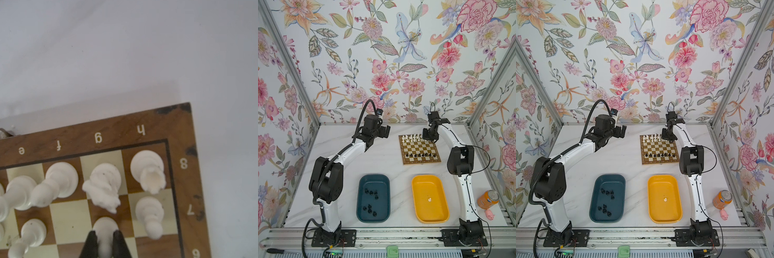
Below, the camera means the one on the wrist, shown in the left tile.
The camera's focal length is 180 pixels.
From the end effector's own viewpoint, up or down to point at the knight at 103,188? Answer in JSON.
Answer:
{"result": "up"}
